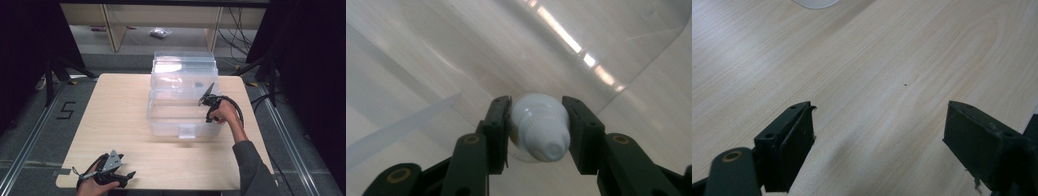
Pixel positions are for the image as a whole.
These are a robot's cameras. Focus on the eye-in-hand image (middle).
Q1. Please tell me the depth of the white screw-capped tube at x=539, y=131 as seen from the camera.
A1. 7.1 centimeters

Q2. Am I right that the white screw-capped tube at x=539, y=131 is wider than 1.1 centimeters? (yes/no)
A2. yes

